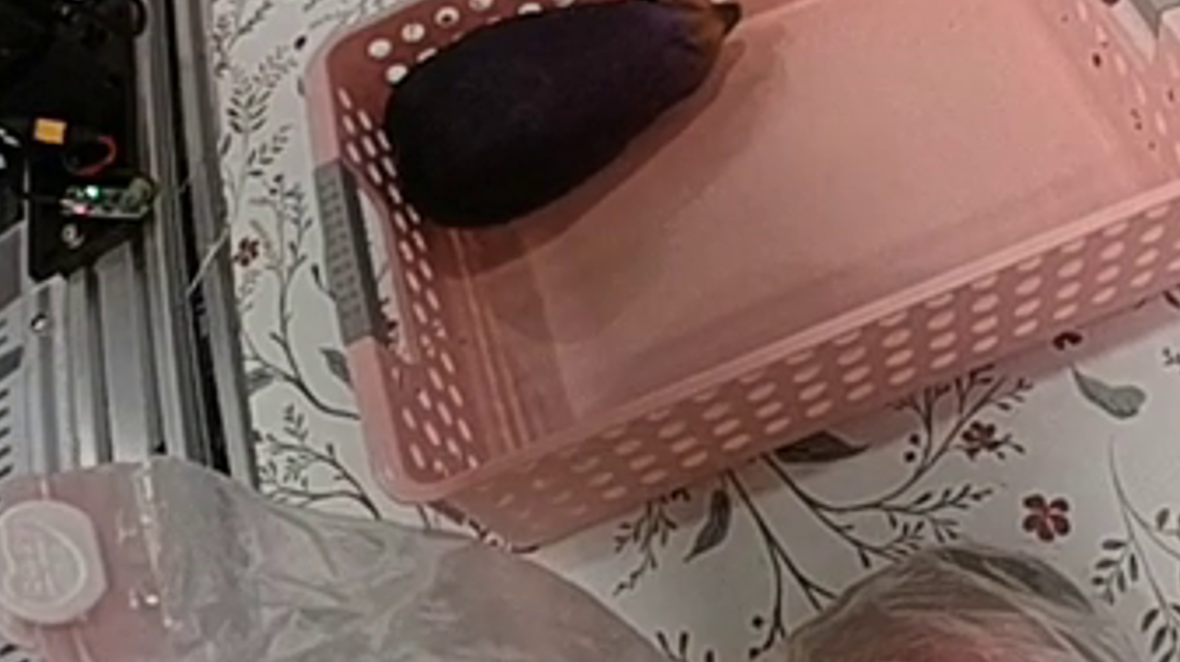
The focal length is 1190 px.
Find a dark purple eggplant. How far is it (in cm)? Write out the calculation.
Position in the image: (530, 103)
Opposite edges: (401, 187), (692, 5)
Span in the image = sqrt((692 - 401)^2 + (187 - 5)^2) = 343 px
True span: about 13.1 cm
Distance from the camera = focal length * true span / span in the image = 1190 * 13.1 / 343 = 45.4 cm
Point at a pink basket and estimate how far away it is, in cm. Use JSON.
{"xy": [943, 155], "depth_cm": 43.9}
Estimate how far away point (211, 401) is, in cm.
48.8
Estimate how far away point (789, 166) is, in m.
0.454
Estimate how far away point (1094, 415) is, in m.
0.391
